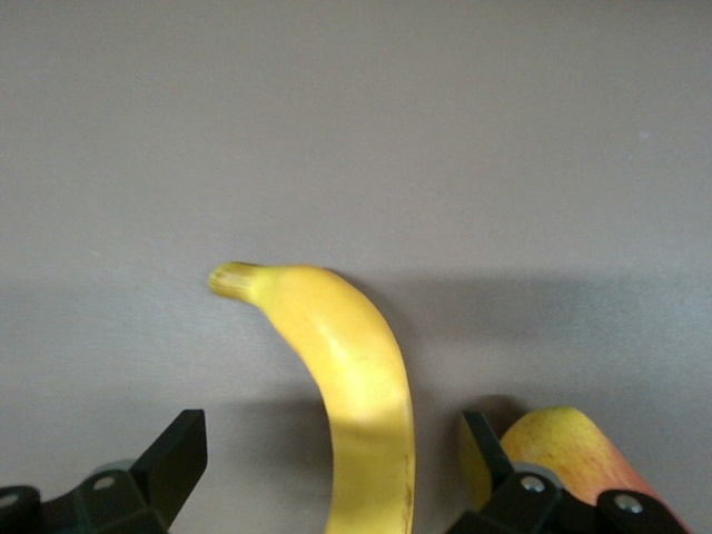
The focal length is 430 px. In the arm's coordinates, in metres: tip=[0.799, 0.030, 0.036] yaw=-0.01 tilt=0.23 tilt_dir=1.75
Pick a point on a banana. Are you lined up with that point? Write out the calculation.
Banana: at (346, 356)
Where the gripper would land: (332, 434)
Offset right in the picture ≈ 0.006 m
Offset up in the picture ≈ 0.029 m
Picture right, in the arm's axes = (cos(yaw), sin(yaw)) = (cos(-0.01), sin(-0.01)) = (1.000, -0.010)
Picture up, in the arm's axes = (-sin(yaw), cos(yaw)) = (0.010, 1.000)
Move = offset right × picture right + offset up × picture up = 0.006 × (1.000, -0.010) + 0.029 × (0.010, 1.000) = (0.006, 0.029) m
Goal = tip + move = (0.799, 0.030) + (0.006, 0.029) = (0.805, 0.059) m
Length of the move = √(0.006² + 0.029²) = 0.030 m
Lined up (within 0.02 m)? 0.030 ≥ 0.02, so no
